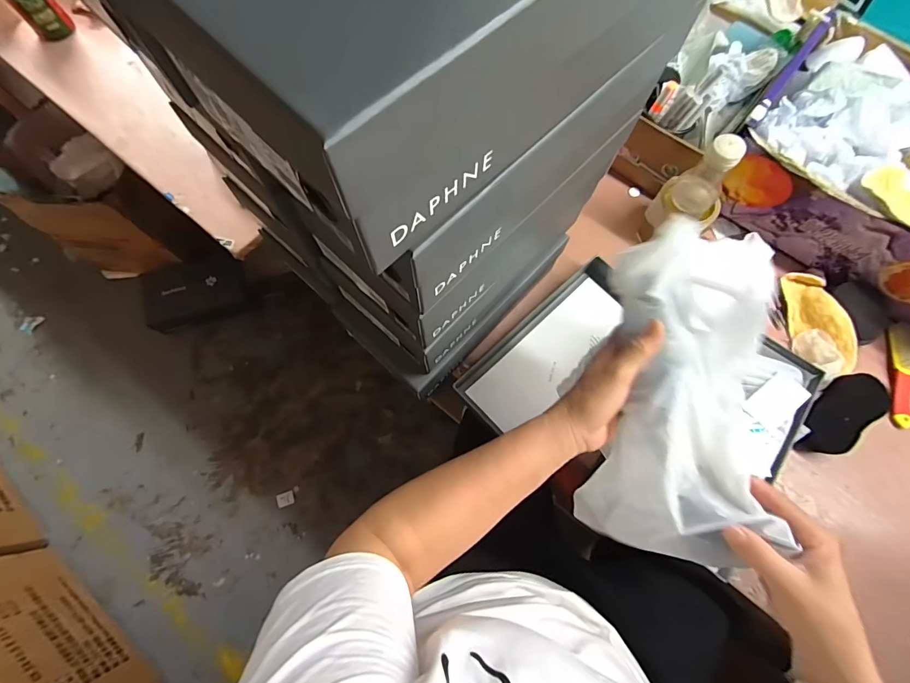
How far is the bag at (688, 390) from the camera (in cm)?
39.0
